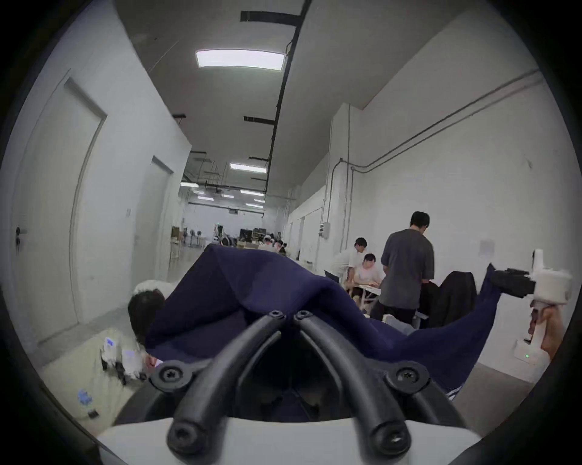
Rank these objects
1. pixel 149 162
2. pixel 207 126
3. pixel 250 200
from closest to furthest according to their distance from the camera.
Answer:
pixel 149 162 → pixel 207 126 → pixel 250 200

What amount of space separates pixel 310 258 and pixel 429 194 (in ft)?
12.198

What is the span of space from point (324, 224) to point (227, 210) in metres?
5.225

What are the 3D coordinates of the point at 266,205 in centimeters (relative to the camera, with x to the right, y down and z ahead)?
(-114.5, -130.5, 803.9)

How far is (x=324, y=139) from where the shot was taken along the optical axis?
5825mm

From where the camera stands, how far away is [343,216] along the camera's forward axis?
12.271ft

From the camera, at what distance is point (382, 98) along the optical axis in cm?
301.2

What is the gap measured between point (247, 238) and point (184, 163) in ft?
16.068

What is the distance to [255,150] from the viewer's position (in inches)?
286.72

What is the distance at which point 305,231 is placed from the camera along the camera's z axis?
614.5 centimetres

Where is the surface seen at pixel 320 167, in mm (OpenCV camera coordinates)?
(1260, -2859, 7050)

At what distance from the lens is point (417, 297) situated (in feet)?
3.845

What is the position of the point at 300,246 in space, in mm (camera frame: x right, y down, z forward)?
(354, 531, 6660)

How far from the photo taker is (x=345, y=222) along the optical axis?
12.265 feet

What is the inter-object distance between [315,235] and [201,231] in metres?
5.383

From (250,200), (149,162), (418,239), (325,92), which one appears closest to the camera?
(418,239)

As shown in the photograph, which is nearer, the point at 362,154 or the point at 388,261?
the point at 388,261

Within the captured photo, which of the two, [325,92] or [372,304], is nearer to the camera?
[372,304]

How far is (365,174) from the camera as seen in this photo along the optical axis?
3.793m

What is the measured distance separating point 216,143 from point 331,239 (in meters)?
6.664

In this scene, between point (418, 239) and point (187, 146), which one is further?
point (187, 146)

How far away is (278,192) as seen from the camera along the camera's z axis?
27.469ft

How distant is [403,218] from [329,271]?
1566 mm
